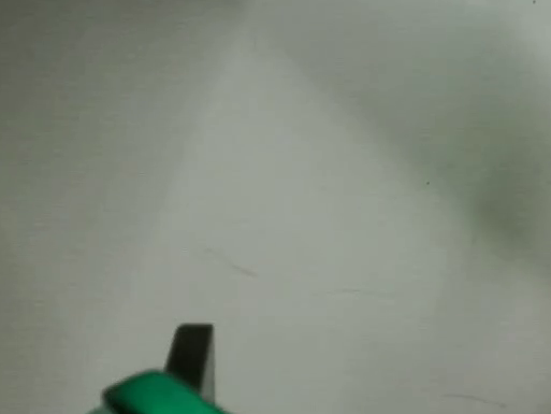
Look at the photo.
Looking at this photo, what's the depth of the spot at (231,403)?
0.373 m.
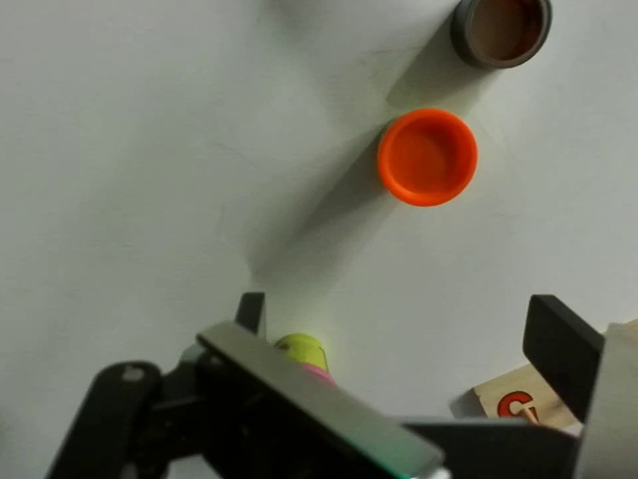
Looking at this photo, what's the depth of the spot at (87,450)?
0.080 m.
